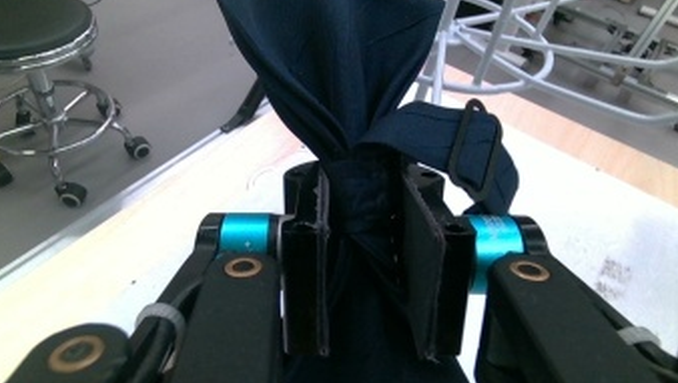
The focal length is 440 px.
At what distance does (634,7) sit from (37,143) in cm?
310.0

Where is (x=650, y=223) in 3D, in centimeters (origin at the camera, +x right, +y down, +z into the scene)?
(30.2, 3.1, 43.7)

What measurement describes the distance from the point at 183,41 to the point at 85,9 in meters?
0.746

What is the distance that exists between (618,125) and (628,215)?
1562 millimetres

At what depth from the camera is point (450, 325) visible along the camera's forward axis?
0.080 meters

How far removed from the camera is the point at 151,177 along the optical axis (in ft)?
3.916

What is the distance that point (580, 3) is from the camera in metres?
2.516

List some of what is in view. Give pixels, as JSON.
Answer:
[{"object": "bow tie", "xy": [333, 67]}]

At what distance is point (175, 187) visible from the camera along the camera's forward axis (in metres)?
0.396

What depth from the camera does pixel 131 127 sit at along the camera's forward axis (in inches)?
51.85

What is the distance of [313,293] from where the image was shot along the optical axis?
7.9 centimetres

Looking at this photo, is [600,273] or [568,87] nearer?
[600,273]

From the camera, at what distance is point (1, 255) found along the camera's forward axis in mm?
967

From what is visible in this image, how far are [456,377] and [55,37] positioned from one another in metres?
1.058

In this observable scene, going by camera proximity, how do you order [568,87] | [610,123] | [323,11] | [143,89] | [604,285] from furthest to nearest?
[568,87]
[610,123]
[143,89]
[604,285]
[323,11]

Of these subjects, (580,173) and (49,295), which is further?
(580,173)

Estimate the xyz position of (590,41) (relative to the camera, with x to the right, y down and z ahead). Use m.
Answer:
(1.264, -0.759, 2.217)

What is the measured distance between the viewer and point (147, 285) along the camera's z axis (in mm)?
307
